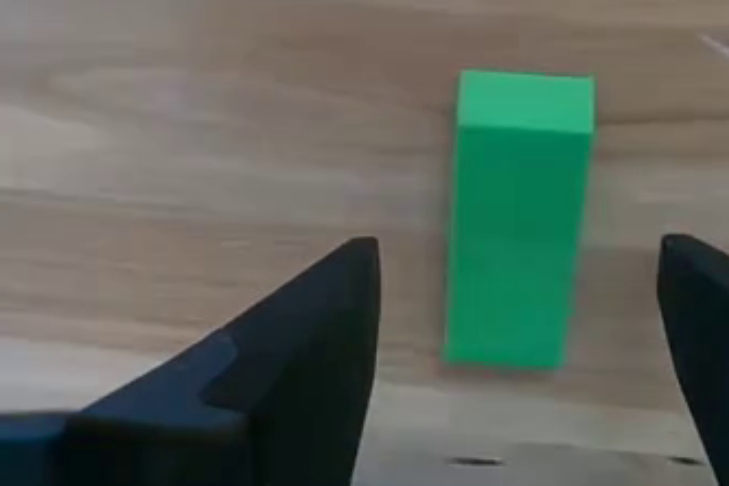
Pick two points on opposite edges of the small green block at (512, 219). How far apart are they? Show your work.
Real size ≈ 1.9 cm
Edges: (452, 215), (579, 224)
Size in pixels = √((579 - 452)² + (224 - 215)²) = 127 px
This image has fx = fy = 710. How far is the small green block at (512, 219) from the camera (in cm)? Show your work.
Distance from the camera = focal length · real size / size in pixels = 710 · 1.9 / 127 = 10.6 cm
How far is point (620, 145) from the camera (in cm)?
11.1
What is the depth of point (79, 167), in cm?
11.8
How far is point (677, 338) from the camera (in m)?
0.100
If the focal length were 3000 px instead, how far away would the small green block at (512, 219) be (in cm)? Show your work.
Distance from the camera = focal length · real size / size in pixels = 3000 · 1.9 / 127 = 44.9 cm
